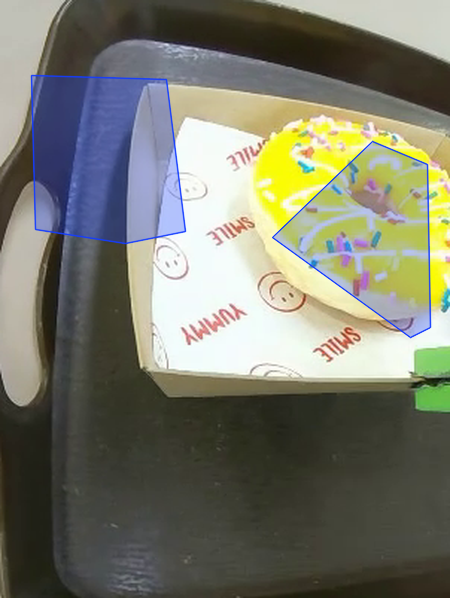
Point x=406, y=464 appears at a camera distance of 23.8 centimetres.
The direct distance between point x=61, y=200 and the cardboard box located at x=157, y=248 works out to 7.4 centimetres.
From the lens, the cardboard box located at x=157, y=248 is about 16.0 centimetres away.
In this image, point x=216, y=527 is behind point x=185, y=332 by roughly 6.3 centimetres.
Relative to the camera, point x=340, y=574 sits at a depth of 22.1 centimetres.
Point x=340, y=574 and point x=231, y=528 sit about 5.9 centimetres from each other.
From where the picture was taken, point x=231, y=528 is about 21.1 centimetres away.
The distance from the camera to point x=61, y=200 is 21.1 centimetres.
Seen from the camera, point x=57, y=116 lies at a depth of 20.6 centimetres.
